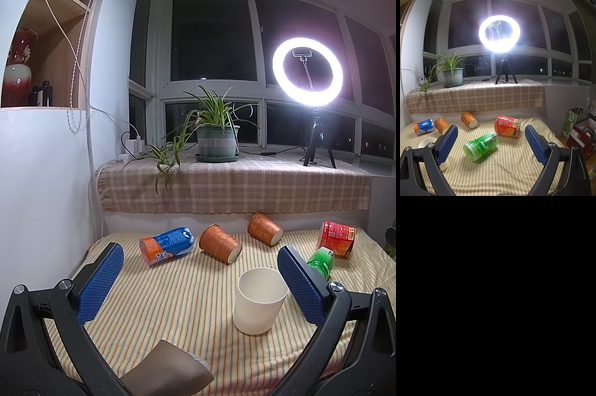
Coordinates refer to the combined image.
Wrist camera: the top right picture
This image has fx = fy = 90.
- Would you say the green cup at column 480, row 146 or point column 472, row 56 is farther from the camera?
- Point column 472, row 56
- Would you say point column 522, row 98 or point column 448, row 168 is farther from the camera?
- Point column 522, row 98
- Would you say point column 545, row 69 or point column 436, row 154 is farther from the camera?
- Point column 545, row 69
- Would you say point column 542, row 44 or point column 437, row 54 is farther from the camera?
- Point column 542, row 44
